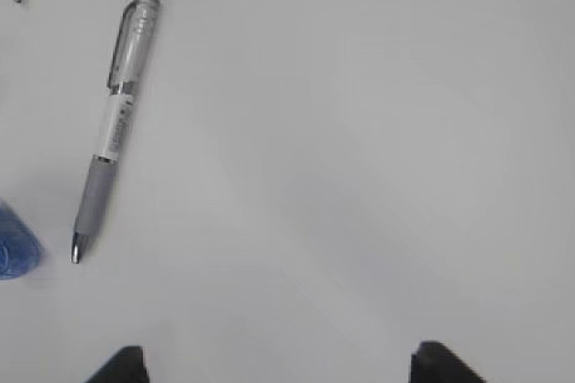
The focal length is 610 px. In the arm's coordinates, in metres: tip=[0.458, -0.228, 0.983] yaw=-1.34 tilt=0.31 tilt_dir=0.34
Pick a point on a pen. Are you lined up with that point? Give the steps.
Pen: pixel (138, 19)
Going straight down, the gripper lands at: (282, 236)
Gap right in the image ≈ -0.071 m
Gap up in the image ≈ 0.109 m
Image right, in the arm's axes = (cos(yaw), sin(yaw)) = (cos(-1.34), sin(-1.34)) = (0.229, -0.973)
Image up, in the arm's axes = (-sin(yaw), cos(yaw)) = (0.973, 0.229)
Move = gap right · image right + gap up · image up = -0.071 · (0.229, -0.973) + 0.109 · (0.973, 0.229) = (0.090, 0.094) m
Goal = tip + move = (0.458, -0.228) + (0.090, 0.094) = (0.548, -0.134) m
Distance to move = √(0.090² + 0.094²) = 0.130 m
Lined up (within 0.02 m)? 0.130 ≥ 0.02, so no
